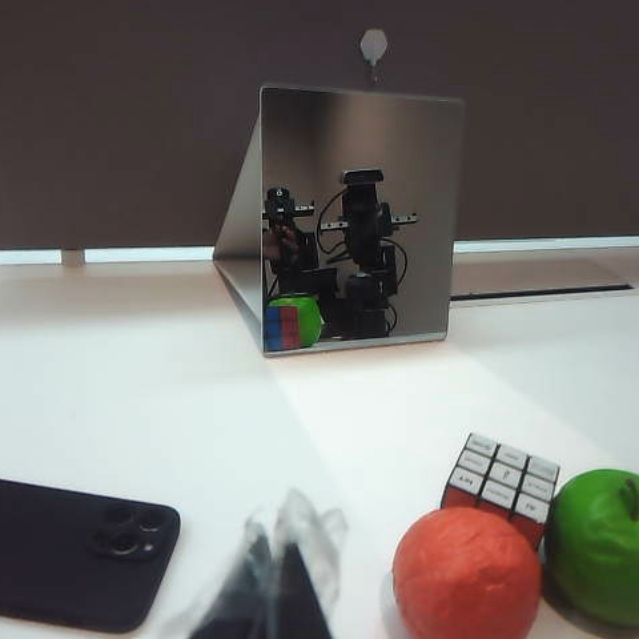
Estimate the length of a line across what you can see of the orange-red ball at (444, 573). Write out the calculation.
Actual size ≈ 7.1 cm
Edges: (393, 573), (539, 573)
Apparent size = 539 - 393 = 146 px
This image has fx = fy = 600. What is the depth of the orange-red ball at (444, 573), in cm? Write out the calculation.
Distance = focal length * actual size / apparent size = 600 * 7.1 / 146 = 29.2 cm
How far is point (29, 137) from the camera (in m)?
0.570
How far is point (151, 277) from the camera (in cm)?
65.5
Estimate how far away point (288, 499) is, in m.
0.397
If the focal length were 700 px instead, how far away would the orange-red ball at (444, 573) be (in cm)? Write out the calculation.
Distance = focal length * actual size / apparent size = 700 * 7.1 / 146 = 34.0 cm
